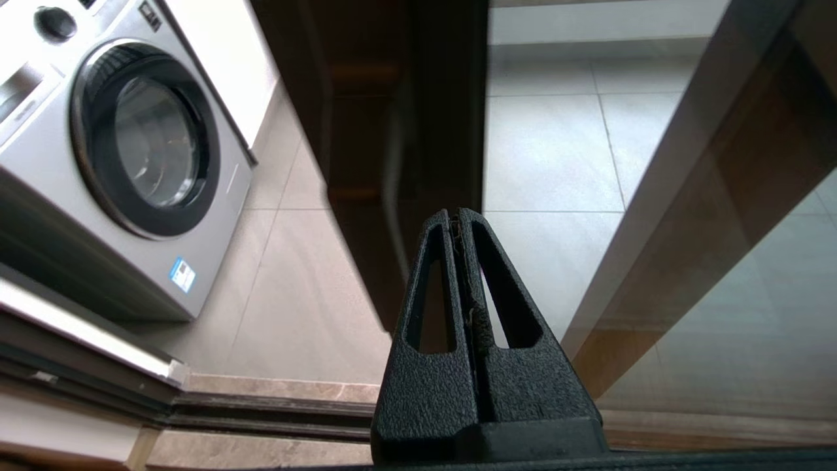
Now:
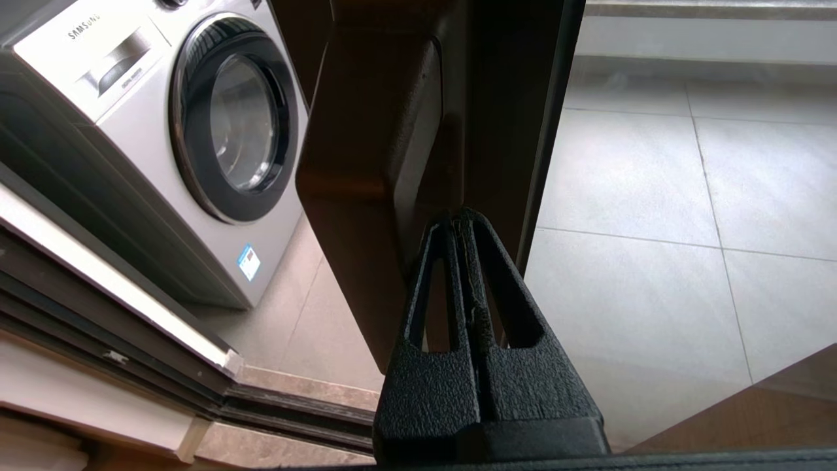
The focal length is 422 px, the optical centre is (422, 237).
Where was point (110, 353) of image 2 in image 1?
[36, 374]
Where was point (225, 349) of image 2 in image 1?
[168, 360]
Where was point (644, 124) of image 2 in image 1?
[554, 105]
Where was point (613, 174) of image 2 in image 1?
[528, 154]
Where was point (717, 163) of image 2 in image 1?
[620, 134]
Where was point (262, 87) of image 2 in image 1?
[175, 106]
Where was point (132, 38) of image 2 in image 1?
[21, 72]
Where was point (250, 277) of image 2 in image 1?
[186, 289]
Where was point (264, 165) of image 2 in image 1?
[187, 180]
